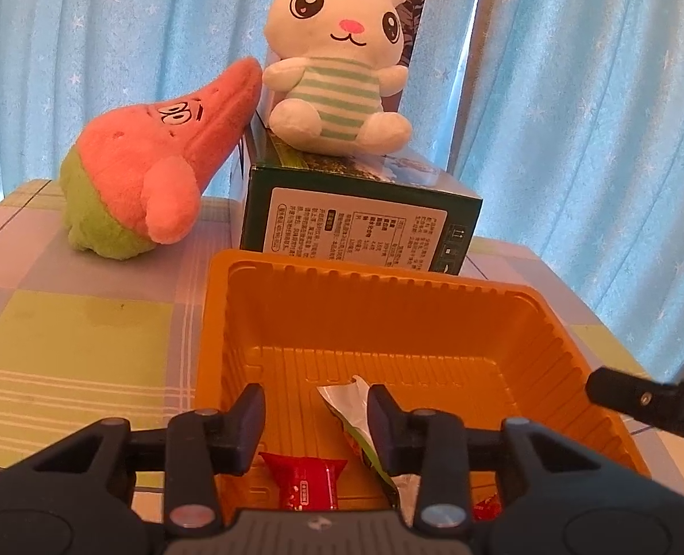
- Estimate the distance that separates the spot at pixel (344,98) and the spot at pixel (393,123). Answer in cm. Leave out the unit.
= 4.5
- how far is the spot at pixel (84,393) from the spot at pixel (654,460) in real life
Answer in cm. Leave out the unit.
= 48.6
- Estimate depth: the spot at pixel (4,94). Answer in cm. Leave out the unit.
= 63.0
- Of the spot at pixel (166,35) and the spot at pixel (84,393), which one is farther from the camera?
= spot at pixel (166,35)
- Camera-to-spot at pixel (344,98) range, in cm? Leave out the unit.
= 32.2
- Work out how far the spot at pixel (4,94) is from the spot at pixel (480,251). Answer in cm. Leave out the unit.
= 97.7
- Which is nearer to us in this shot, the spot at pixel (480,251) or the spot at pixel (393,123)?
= spot at pixel (393,123)
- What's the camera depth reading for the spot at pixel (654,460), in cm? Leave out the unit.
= 30.1
